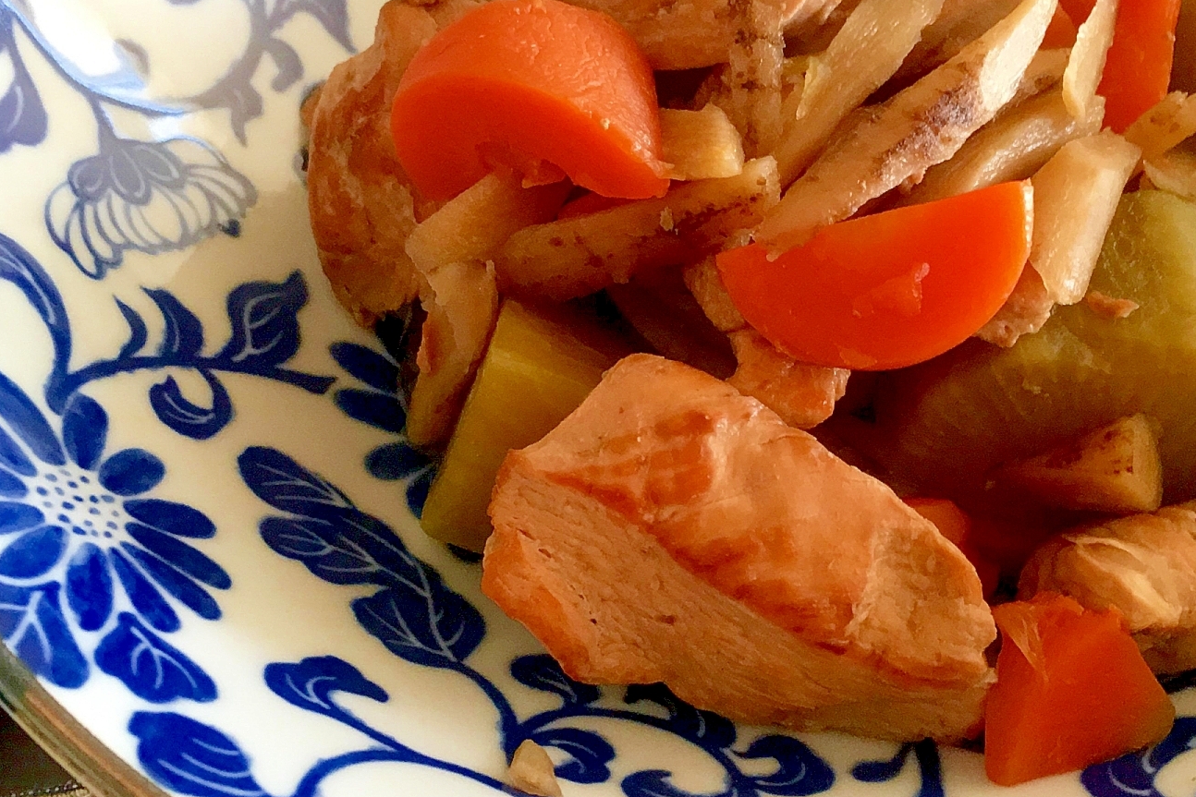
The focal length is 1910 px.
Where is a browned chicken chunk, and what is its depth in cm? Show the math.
Position in the image: (733, 565)
Endpoints: (504, 465), (988, 676)
Apparent size = √((988 - 504)² + (676 - 465)²) = 528 px
Physical size ≈ 5.2 cm
Depth = focal length · physical size / apparent size = 1910 · 5.2 / 528 = 18.8 cm
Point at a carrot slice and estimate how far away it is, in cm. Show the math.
Position in the image: (886, 279)
Endpoints: (746, 316), (1027, 242)
Apparent size = √((1027 - 746)² + (316 - 242)²) = 291 px
Physical size ≈ 3.0 cm
Depth = focal length · physical size / apparent size = 1910 · 3.0 / 291 = 19.7 cm
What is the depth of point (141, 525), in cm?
18.8
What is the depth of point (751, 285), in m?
0.20
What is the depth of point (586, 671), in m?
0.20
